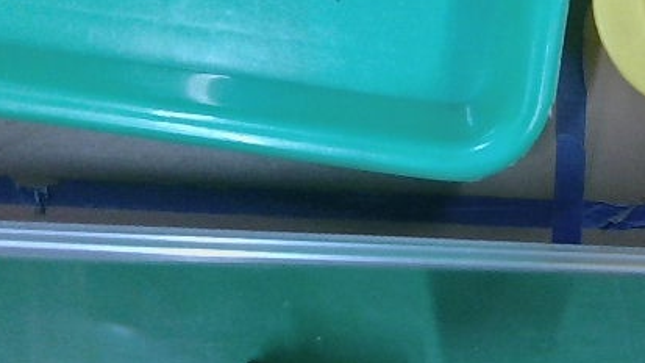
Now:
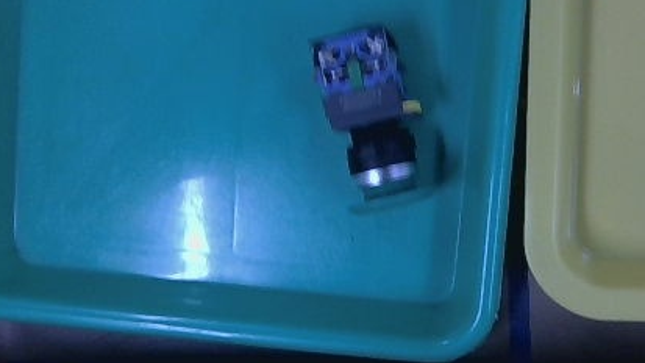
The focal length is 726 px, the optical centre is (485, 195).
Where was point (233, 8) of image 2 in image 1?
out of view
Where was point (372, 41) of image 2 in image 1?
out of view
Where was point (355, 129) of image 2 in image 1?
out of view
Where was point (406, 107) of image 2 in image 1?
out of view
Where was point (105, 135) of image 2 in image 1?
out of view
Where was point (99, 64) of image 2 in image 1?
out of view
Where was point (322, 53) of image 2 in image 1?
out of view
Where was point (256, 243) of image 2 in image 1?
[205, 8]
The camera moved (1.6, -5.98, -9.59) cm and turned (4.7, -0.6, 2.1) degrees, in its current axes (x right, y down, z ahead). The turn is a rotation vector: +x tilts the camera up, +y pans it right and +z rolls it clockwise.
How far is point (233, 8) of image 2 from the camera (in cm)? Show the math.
Same point in image 1: out of view, so can't triangulate
Depth by eye ≈ 32.6 cm
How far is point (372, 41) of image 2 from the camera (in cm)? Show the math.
Same point in image 1: out of view, so can't triangulate
Depth by eye ≈ 29.8 cm
